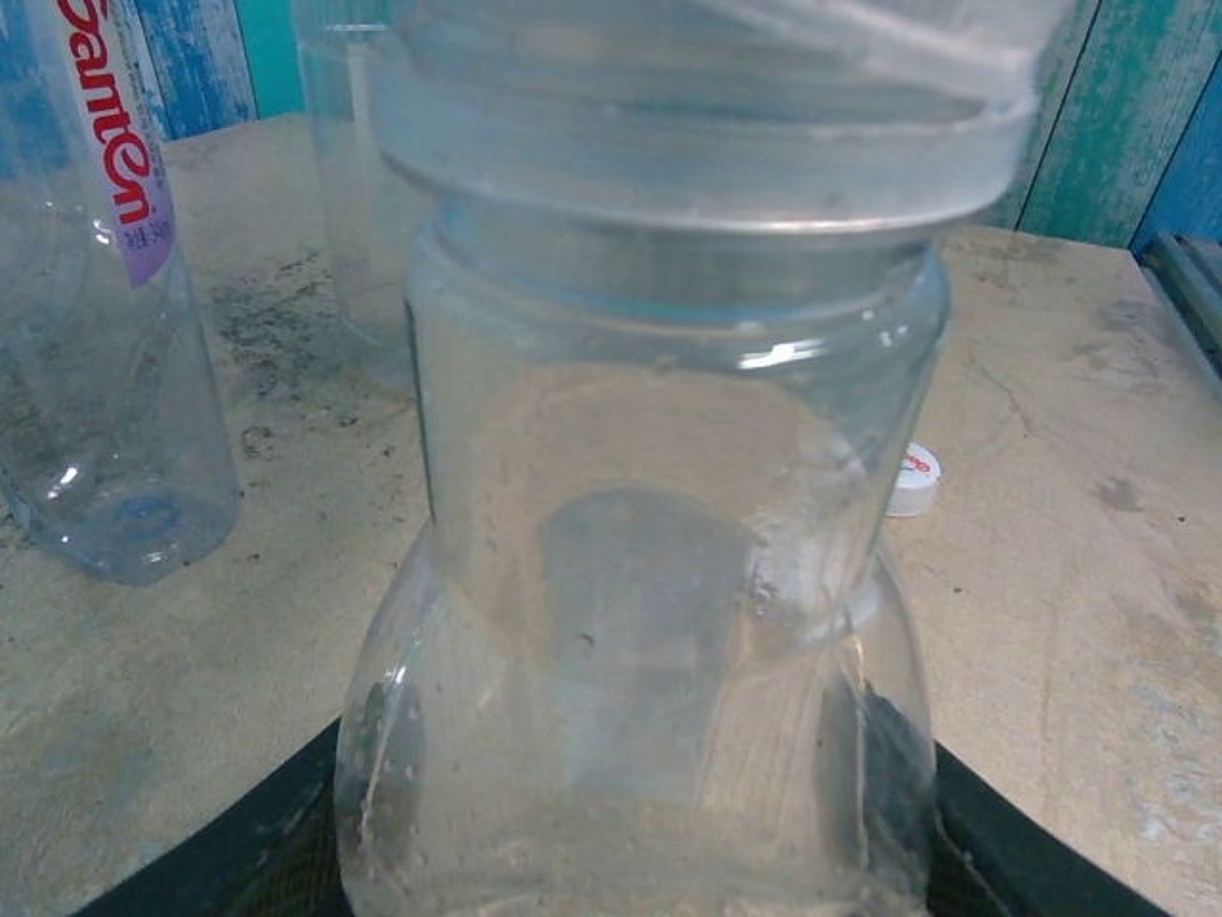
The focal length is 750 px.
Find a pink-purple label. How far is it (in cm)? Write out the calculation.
Location: (107, 86)
Edges: (91, 145), (152, 129)
Span in pixels = √((152 - 91)² + (145 - 129)²) = 63 px
Real span ≈ 1.3 cm
Depth = focal length · real span / span in pixels = 750 · 1.3 / 63 = 15.5 cm
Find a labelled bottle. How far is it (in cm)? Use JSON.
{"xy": [117, 459], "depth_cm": 18.7}
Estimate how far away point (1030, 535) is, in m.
0.248
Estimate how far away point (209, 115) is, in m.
0.627
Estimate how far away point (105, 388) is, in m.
0.176
